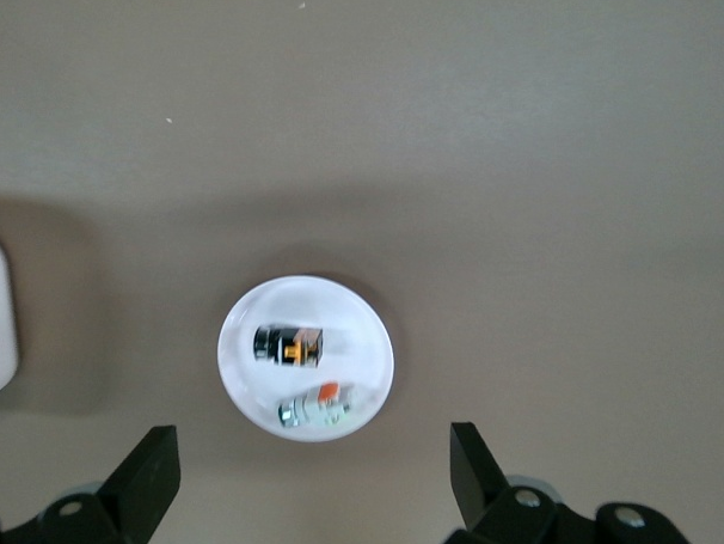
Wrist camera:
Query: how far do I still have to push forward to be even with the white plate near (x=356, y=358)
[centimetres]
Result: approx. 31.6 centimetres
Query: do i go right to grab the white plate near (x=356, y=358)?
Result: yes
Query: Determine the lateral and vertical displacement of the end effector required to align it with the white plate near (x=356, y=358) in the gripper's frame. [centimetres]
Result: right: 2.7 centimetres, down: 7.7 centimetres
